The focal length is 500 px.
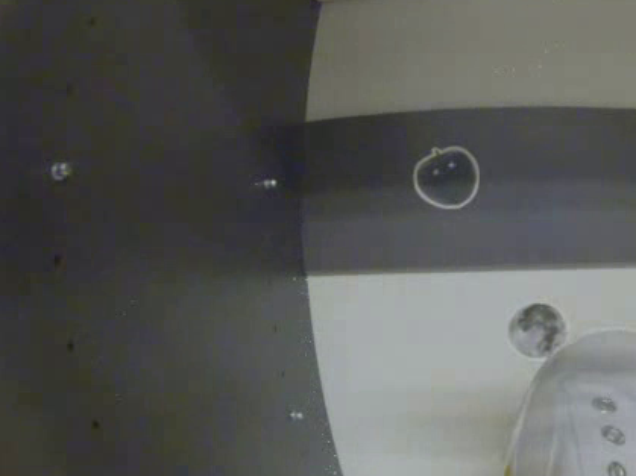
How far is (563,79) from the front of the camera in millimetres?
330

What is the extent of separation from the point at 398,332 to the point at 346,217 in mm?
114

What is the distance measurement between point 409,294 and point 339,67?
226mm

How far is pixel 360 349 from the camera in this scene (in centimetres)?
40.1

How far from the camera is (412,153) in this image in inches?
14.76

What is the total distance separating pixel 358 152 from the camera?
1.283ft

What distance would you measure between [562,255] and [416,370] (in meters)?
0.163

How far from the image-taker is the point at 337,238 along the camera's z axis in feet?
1.314

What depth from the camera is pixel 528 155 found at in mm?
341

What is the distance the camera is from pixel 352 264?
0.398m

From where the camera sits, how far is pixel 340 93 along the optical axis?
40.0 cm

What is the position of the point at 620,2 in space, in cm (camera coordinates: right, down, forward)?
(22.0, -24.0, 30.9)

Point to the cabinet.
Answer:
(113, 240)

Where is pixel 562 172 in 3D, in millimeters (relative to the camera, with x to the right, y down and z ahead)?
(181, -61, 332)

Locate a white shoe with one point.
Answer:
[630,450]

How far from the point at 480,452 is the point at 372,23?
435 millimetres
